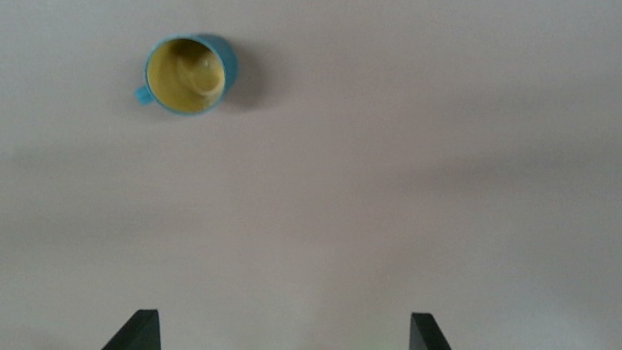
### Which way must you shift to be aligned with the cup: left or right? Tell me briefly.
left

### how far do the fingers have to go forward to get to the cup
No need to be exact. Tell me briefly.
Around 38cm to go.

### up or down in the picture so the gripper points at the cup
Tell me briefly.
It has to go up to point at the cup.

